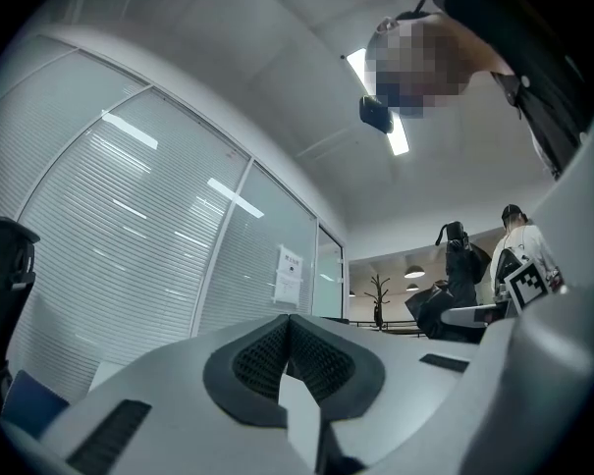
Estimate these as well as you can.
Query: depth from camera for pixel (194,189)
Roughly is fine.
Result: 0.7m
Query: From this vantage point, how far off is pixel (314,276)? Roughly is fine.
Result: 1.5m
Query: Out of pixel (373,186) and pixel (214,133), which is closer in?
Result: pixel (214,133)
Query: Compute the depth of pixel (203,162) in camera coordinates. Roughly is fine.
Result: 0.8m
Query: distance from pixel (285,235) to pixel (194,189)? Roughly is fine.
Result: 0.8m
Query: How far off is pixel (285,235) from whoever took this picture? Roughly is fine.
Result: 1.3m
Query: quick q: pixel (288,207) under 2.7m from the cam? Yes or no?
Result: yes
